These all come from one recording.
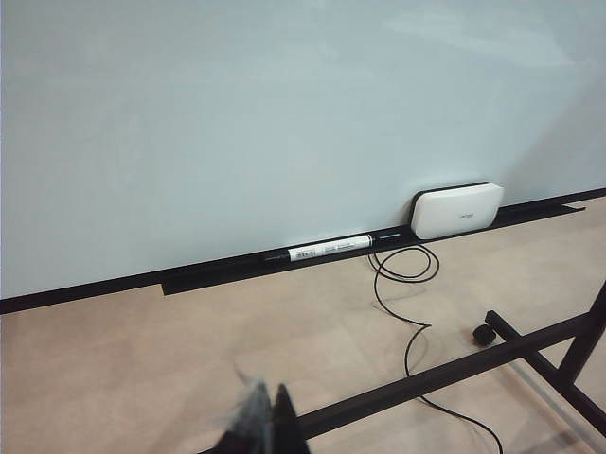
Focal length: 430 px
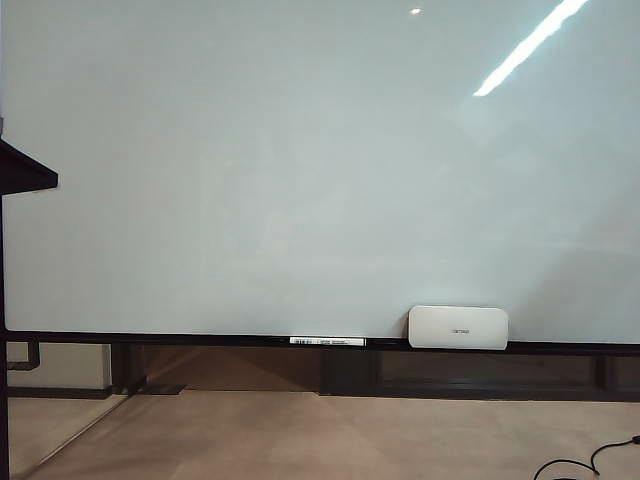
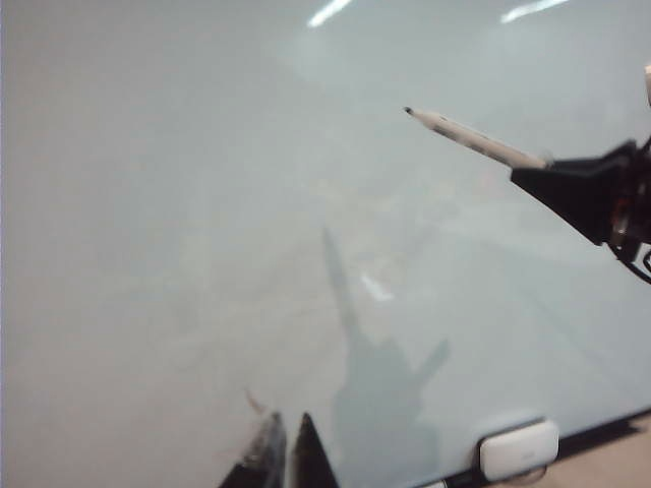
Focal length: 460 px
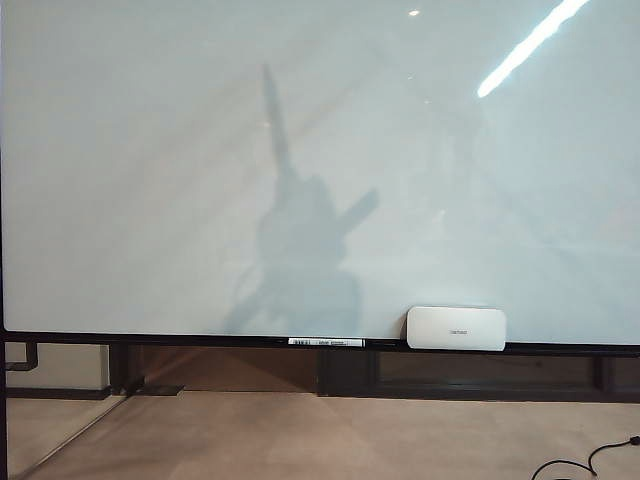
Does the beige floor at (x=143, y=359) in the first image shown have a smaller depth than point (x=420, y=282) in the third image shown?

no

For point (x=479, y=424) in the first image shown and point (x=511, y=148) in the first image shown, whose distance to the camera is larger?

point (x=479, y=424) in the first image shown

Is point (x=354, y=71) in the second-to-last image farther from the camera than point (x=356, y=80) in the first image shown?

yes

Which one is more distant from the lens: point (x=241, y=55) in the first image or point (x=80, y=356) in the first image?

point (x=80, y=356) in the first image

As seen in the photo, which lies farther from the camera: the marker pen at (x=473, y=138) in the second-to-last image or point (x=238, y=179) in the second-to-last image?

point (x=238, y=179) in the second-to-last image

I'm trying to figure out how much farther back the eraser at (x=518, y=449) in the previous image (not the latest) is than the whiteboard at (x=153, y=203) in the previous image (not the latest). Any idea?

19.0 cm

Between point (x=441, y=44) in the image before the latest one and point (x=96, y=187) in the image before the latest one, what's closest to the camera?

point (x=96, y=187) in the image before the latest one

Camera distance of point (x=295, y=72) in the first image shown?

39.4 cm

